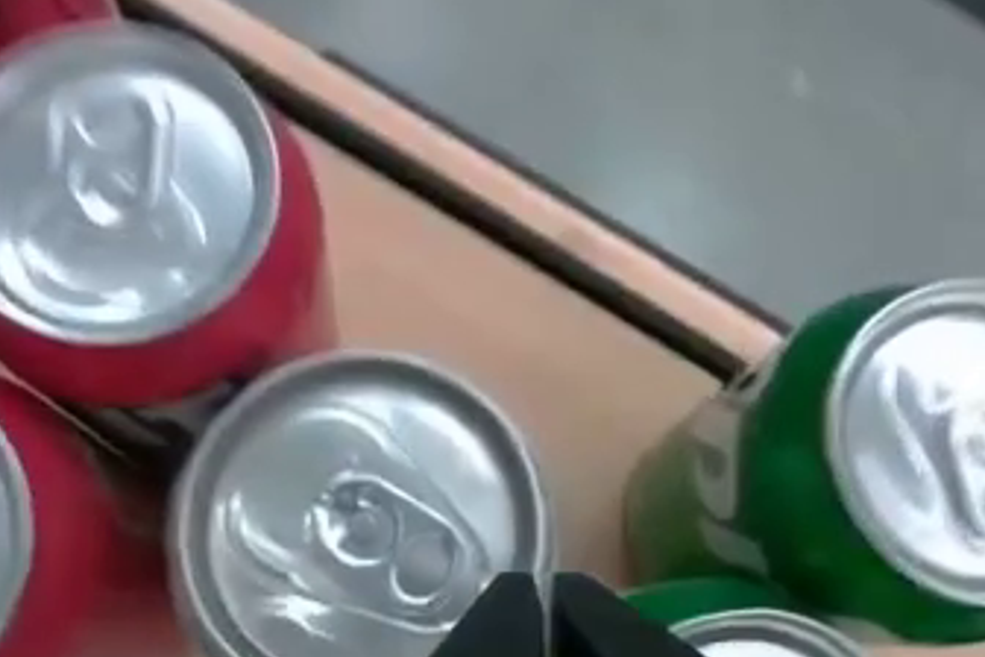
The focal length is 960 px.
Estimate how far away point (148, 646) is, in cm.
20.8
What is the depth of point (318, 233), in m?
0.169
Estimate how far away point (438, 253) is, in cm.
28.1
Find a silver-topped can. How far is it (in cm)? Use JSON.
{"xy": [362, 497], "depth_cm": 14.5}
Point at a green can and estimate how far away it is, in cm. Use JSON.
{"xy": [907, 476], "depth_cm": 15.1}
